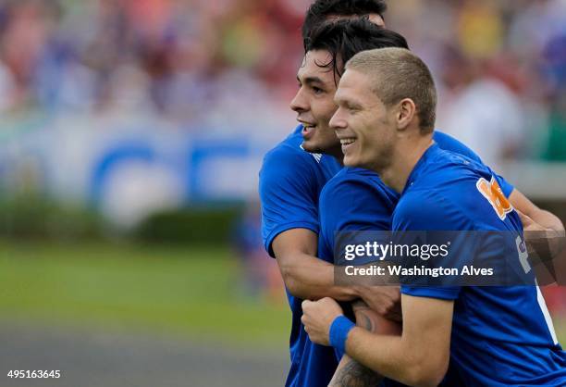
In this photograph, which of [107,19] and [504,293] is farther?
[107,19]

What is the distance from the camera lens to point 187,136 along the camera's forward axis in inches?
1357

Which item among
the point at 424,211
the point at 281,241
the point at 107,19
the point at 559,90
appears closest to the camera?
the point at 424,211

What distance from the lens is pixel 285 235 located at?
956cm

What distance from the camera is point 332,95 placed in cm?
962

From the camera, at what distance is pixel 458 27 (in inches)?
1502

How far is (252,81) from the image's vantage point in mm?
36594

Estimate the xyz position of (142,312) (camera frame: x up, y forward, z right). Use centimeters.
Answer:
(-135, 2700, -160)

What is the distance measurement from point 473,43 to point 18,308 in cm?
1210

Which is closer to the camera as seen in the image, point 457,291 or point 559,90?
point 457,291

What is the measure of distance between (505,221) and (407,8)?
100 ft

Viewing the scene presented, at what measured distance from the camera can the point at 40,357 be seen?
73.8 feet

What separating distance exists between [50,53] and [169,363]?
14.8 metres

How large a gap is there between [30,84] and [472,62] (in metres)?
8.29

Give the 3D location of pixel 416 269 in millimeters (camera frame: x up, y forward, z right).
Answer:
(-262, 8156, 460)

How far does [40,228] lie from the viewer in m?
35.2

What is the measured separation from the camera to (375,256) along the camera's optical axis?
28.3 ft

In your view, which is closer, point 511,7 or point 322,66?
point 322,66

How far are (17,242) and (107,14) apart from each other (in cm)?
498

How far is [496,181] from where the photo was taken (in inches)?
347

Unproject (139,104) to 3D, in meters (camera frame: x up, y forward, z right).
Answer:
(1.33, 35.31, -2.14)

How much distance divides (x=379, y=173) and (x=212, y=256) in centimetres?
2636

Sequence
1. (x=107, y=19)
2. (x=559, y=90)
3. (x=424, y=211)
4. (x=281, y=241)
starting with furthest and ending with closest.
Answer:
(x=107, y=19)
(x=559, y=90)
(x=281, y=241)
(x=424, y=211)
